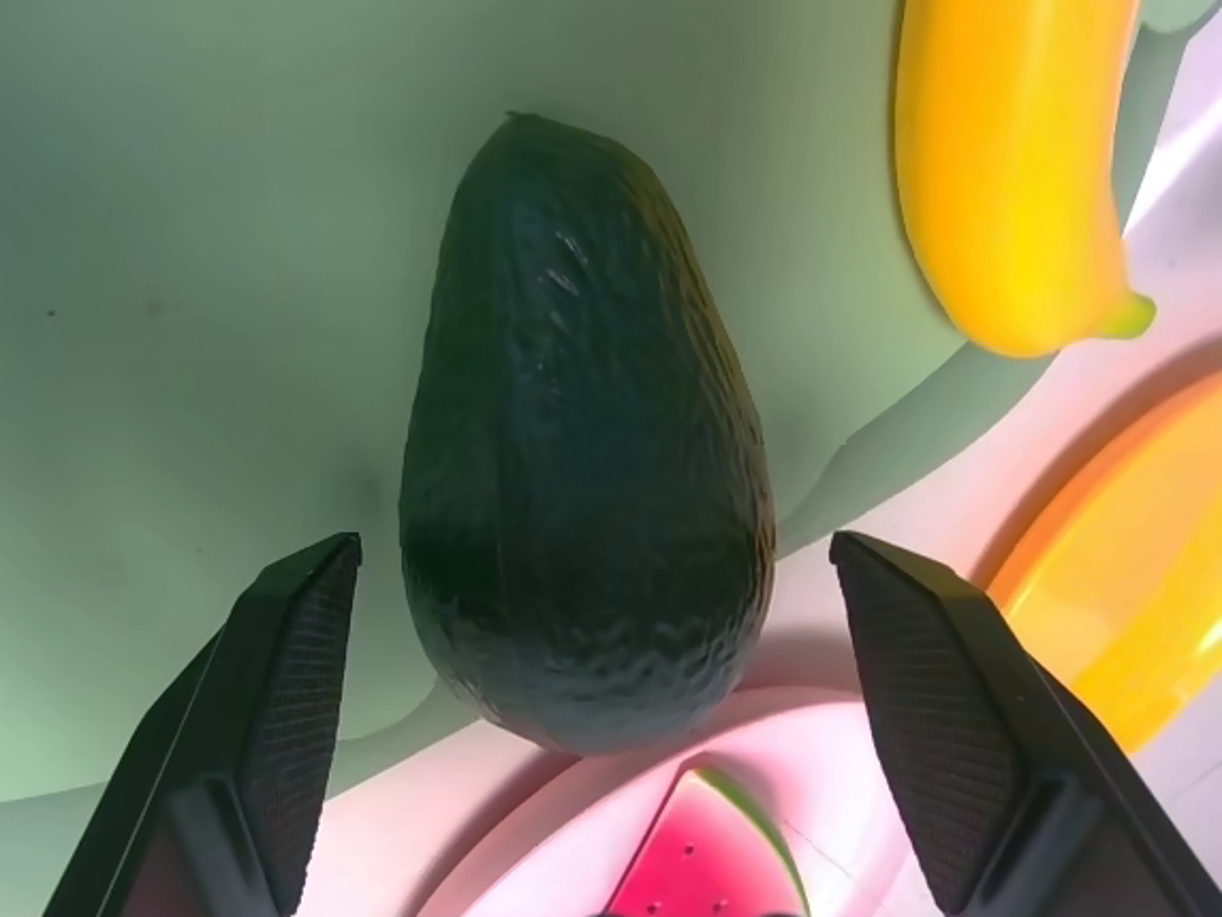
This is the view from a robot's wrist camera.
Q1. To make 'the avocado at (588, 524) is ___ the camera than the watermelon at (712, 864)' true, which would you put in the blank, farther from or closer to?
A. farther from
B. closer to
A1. B. closer to

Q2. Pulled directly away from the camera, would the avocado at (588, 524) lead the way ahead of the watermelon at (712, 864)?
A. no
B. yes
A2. A. no

